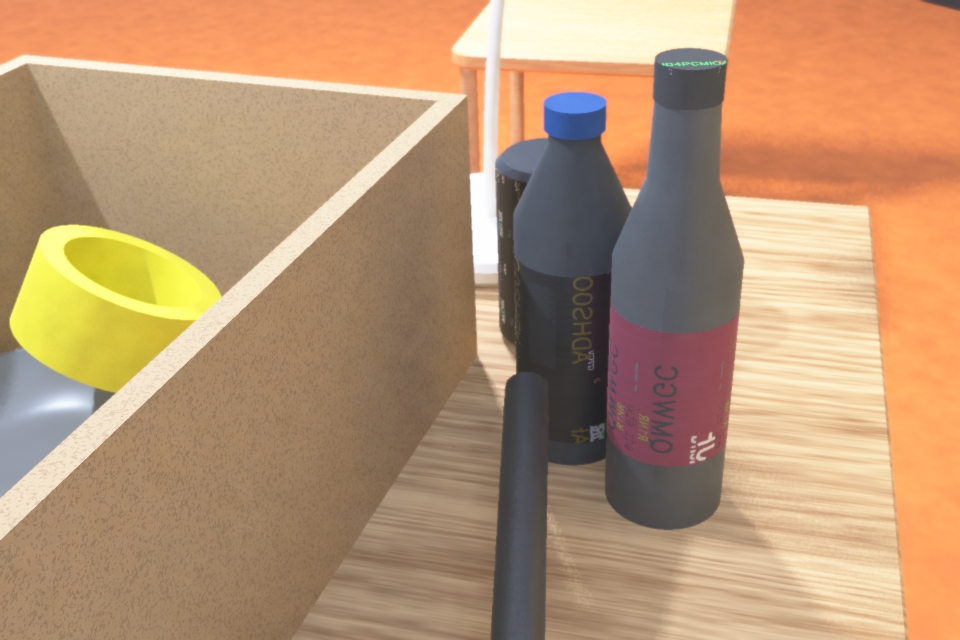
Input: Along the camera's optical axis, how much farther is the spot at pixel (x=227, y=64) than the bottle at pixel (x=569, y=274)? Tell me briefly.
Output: Something like 271.7cm.
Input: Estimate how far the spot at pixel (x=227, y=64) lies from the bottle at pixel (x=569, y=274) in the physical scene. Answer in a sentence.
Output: The distance is about 291.9cm.
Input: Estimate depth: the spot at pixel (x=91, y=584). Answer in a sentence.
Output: Its depth is about 35.4cm.
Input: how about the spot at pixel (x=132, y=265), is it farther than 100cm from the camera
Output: Nope
